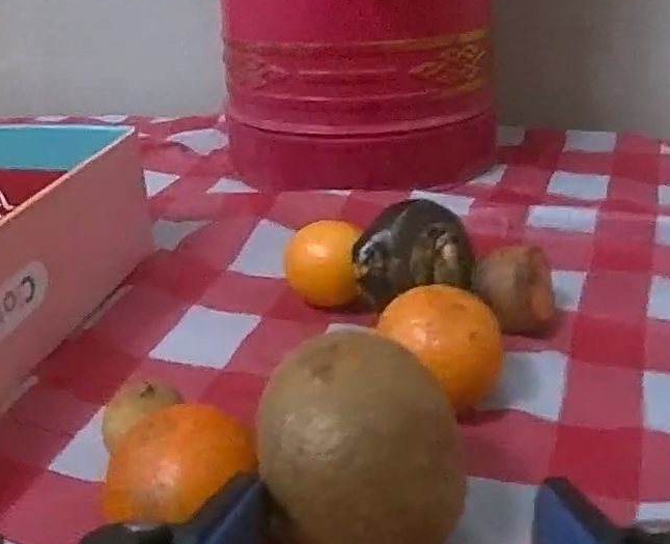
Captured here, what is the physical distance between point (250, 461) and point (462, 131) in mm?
255

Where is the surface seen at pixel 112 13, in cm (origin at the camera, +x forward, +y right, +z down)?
(56.0, -17.4, -20.0)

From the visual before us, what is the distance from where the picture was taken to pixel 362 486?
14.9cm

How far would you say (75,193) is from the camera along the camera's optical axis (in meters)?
0.27

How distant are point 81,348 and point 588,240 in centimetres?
20.8

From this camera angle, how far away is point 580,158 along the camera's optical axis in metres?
0.41

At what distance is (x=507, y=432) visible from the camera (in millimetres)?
219

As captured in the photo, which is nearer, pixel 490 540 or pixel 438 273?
pixel 490 540

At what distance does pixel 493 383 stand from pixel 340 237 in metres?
0.08

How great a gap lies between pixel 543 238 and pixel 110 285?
0.18m

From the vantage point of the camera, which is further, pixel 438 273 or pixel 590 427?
pixel 438 273

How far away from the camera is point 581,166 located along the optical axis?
400 millimetres

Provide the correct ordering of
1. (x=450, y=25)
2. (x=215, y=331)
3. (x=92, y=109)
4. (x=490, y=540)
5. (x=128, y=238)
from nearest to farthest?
(x=490, y=540), (x=215, y=331), (x=128, y=238), (x=450, y=25), (x=92, y=109)

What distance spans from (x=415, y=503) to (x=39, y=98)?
0.58 meters

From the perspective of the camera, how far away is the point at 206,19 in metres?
0.54

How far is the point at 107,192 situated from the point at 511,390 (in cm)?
16.9

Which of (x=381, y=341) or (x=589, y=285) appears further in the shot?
(x=589, y=285)

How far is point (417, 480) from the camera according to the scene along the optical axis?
152mm

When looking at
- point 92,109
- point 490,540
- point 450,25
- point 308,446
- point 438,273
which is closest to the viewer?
point 308,446

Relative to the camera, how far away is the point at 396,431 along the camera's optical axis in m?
0.15

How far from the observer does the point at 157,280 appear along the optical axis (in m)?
0.31

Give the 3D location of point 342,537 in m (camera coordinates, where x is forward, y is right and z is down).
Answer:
(0.150, 0.001, 0.053)

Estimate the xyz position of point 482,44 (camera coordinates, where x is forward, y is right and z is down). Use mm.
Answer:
(381, 74, -118)
